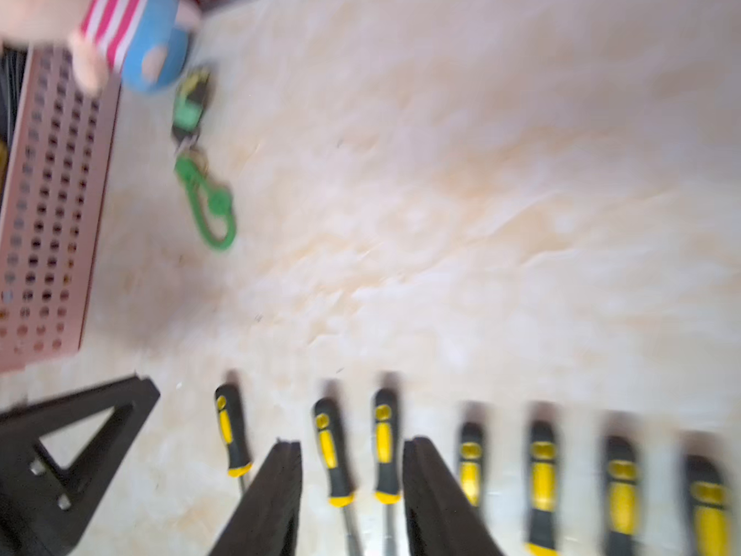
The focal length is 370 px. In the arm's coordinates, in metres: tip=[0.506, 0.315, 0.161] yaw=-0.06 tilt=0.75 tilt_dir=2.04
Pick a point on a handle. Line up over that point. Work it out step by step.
Handle: at (327, 411)
Spot straight below the gripper: (451, 388)
Error right in the image: about -0.078 m
Error up in the image: about -0.018 m
Image right, in the arm's axes = (cos(yaw), sin(yaw)) = (cos(-0.06), sin(-0.06)) = (0.998, -0.060)
Image up, in the arm's axes = (-sin(yaw), cos(yaw)) = (0.060, 0.998)
Move = error right * image right + error up * image up = -0.078 * (0.998, -0.060) + (-0.018) * (0.060, 0.998) = (-0.079, -0.013) m
Target = tip + move = (0.506, 0.315) + (-0.079, -0.013) = (0.427, 0.302) m
Length of the move = sqrt((-0.079)^2 + (-0.013)^2) = 0.080 m
Lined up already (within 0.02 m)? 0.080 >= 0.02, so no
